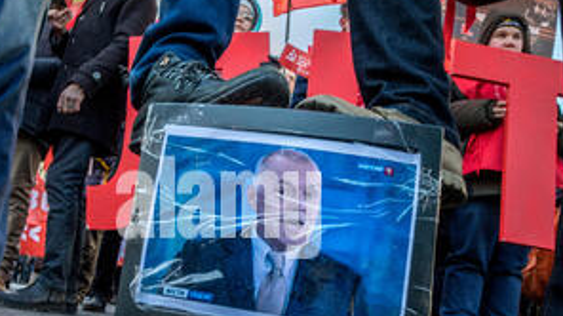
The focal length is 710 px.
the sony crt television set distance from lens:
817 millimetres
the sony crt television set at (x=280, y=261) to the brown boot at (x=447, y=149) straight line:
316 millimetres
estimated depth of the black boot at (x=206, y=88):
992 millimetres
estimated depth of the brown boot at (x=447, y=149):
962 millimetres
